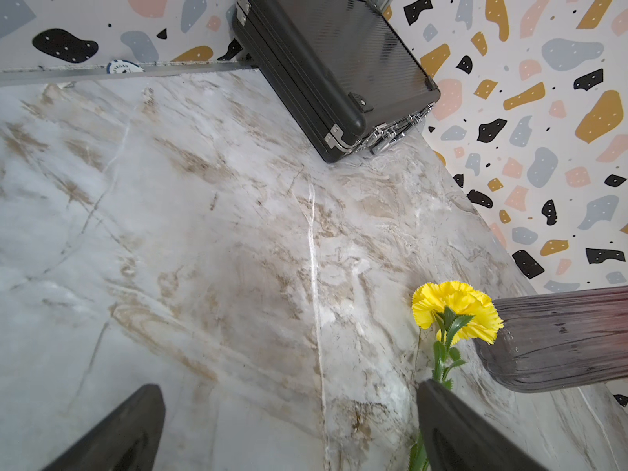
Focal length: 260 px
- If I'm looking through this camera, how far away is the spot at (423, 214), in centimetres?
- It's about 39.7 cm away.
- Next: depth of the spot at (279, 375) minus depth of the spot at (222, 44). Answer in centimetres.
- Around -15.7 cm, I think.
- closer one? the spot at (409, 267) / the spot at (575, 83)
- The nearer one is the spot at (409, 267).
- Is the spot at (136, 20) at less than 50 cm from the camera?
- Yes
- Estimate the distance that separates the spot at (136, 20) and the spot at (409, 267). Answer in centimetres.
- They're about 38.0 cm apart.
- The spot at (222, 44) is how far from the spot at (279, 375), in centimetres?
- About 37.3 cm apart.
